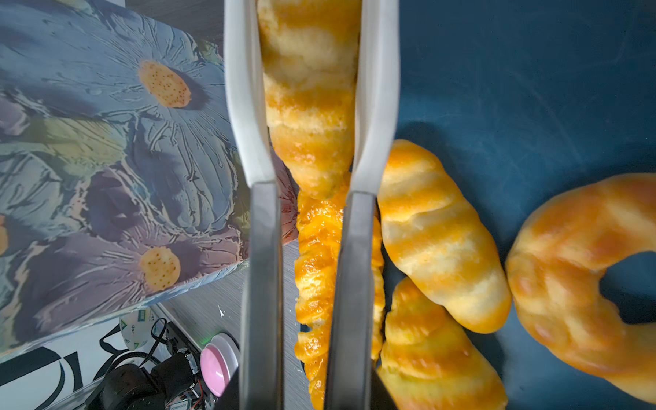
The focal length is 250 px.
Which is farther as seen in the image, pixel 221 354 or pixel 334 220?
pixel 221 354

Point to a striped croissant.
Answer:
[309,84]

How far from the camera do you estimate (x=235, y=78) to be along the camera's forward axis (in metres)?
0.061

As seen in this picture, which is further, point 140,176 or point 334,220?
point 334,220

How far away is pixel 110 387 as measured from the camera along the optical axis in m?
0.343

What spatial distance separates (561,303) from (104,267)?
0.799 feet

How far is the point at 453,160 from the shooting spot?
18.0 centimetres

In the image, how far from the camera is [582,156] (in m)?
0.150

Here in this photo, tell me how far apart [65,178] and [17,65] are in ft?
0.185

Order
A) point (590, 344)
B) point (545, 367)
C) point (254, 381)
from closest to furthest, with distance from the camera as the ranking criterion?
point (254, 381) < point (590, 344) < point (545, 367)

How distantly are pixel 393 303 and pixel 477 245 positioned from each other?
0.234ft

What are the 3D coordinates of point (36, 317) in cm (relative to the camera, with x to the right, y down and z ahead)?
(-13.2, 4.7, 9.8)

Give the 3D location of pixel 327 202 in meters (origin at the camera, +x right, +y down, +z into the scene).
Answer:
(-0.002, -0.002, 0.196)

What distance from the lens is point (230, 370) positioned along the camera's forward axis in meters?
0.350

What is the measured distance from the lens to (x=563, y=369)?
0.166m

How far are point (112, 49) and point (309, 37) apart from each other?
16.0cm

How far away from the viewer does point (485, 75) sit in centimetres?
16.6

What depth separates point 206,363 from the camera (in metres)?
0.364
